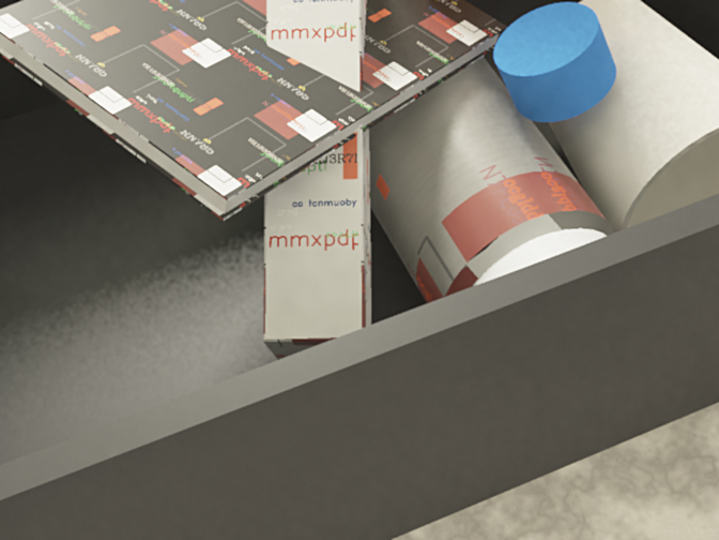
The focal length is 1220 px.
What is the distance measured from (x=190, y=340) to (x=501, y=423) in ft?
0.504

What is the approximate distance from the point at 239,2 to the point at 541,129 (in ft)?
0.570

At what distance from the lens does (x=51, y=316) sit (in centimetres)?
53.0

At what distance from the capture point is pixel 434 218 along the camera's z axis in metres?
0.468

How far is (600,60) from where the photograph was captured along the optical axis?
1.554ft

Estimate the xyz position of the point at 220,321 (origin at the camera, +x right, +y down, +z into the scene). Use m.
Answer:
(-0.059, 0.022, 0.523)

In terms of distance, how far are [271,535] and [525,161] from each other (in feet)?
0.559

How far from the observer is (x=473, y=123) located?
481mm

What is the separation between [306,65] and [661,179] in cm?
18.0

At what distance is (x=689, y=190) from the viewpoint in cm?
54.1

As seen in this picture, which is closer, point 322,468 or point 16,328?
point 322,468

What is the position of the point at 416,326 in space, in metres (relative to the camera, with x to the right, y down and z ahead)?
(0.017, 0.017, 0.371)

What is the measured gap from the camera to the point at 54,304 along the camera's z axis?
534mm

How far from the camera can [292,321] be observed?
1.443 ft

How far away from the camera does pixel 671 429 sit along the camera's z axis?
0.481 m

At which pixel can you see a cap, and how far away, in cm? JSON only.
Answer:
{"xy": [555, 62], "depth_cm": 46.8}
